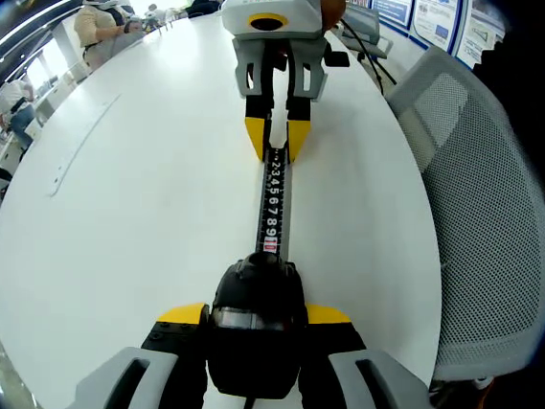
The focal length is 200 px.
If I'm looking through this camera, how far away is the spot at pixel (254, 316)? 2.9 inches
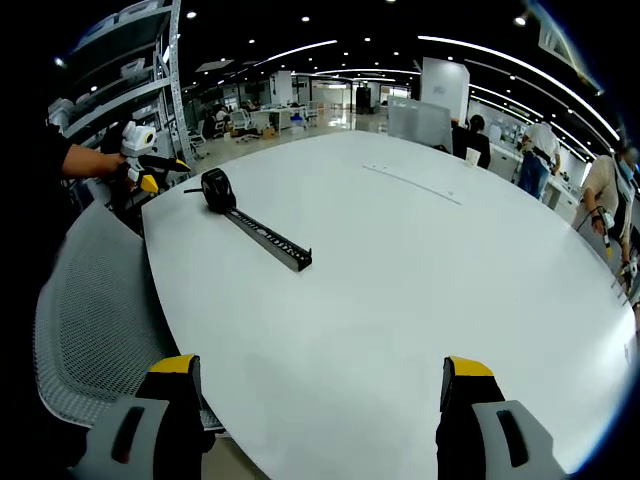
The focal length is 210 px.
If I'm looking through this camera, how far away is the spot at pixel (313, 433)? 5.1 inches
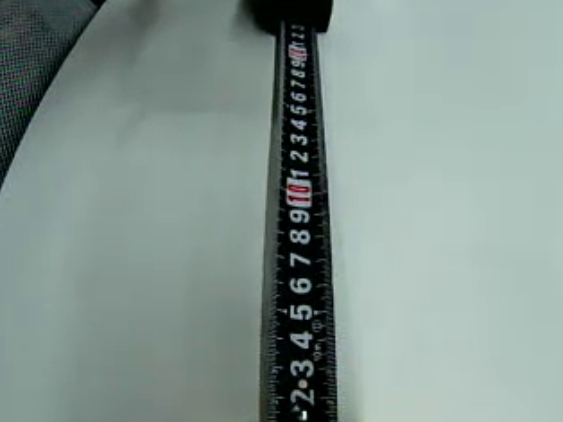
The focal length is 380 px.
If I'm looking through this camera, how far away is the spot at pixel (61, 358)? 5.6 inches
